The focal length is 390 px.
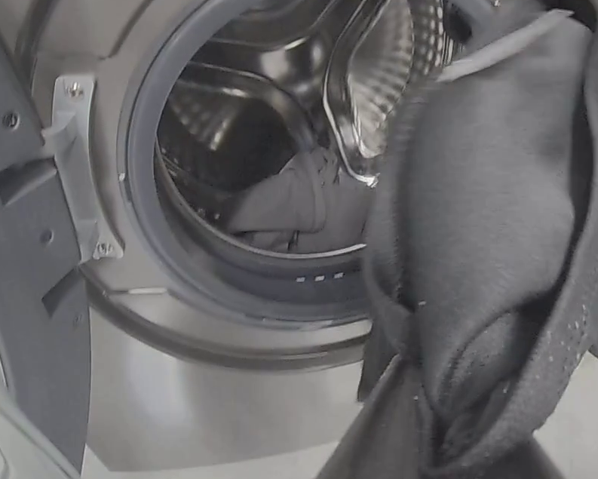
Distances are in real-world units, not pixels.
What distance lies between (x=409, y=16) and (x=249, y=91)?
0.25 m

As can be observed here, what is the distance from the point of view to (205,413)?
0.44 meters

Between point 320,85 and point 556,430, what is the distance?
68.7 centimetres

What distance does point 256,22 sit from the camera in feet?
1.49

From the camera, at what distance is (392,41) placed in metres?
0.50

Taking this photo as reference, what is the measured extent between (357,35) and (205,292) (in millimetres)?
377

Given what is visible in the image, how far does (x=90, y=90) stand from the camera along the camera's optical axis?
0.711 ft

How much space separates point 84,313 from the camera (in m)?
0.25

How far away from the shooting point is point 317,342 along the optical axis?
0.40 meters

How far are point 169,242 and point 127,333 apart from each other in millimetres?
99

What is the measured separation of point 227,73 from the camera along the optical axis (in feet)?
1.64

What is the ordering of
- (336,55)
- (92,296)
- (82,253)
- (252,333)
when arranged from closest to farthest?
(82,253), (92,296), (252,333), (336,55)

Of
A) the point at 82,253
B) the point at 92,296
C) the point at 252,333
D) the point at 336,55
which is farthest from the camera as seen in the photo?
the point at 336,55

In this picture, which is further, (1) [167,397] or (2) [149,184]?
(1) [167,397]

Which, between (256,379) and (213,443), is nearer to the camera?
(256,379)

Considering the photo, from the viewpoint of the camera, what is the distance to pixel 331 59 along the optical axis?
1.609 feet

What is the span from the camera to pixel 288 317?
0.37 meters

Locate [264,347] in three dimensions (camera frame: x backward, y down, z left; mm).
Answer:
(-388, 102, 35)

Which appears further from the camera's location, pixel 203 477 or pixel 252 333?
pixel 203 477

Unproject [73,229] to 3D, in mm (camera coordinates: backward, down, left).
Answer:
(-230, -1, 132)

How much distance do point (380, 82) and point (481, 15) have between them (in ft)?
1.10

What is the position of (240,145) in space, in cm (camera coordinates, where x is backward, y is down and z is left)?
(-55.5, -12.7, 8.6)

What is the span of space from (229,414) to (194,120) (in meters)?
0.37
